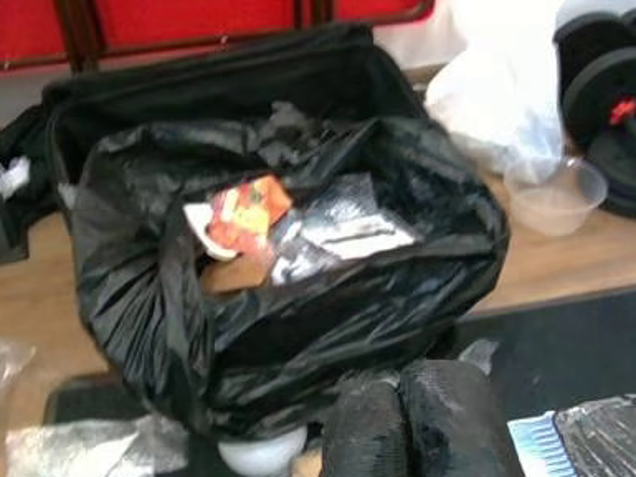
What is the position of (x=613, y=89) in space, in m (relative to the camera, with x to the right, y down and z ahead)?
(0.518, -0.259, 1.152)

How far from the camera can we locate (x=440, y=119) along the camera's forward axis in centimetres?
121.7

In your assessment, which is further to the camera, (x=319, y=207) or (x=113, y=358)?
(x=319, y=207)

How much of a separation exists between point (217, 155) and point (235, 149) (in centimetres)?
2.7

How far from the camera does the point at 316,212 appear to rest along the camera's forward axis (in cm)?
90.3

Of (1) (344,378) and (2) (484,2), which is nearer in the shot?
(1) (344,378)

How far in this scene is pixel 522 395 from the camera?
83.3 cm

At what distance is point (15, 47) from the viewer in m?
1.102

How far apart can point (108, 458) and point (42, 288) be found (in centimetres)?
35.9

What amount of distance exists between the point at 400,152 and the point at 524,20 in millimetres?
447

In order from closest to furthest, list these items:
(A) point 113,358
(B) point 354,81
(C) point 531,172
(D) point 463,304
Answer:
(A) point 113,358 → (D) point 463,304 → (B) point 354,81 → (C) point 531,172

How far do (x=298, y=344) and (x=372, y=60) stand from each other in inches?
17.13

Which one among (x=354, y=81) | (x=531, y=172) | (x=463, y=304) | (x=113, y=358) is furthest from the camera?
(x=531, y=172)

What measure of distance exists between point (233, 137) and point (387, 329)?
335mm

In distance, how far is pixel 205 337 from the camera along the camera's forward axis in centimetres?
69.3

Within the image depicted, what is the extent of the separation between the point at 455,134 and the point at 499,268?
0.472 metres

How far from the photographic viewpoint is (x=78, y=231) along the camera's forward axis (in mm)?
727

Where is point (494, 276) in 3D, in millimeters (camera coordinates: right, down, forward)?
(214, 46, 790)

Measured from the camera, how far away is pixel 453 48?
4.428ft

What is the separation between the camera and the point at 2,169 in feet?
3.790

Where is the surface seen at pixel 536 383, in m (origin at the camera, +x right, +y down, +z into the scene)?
(0.287, 0.191, 0.846)

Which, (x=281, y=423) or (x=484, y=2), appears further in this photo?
(x=484, y=2)

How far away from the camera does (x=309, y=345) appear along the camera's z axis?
756 millimetres
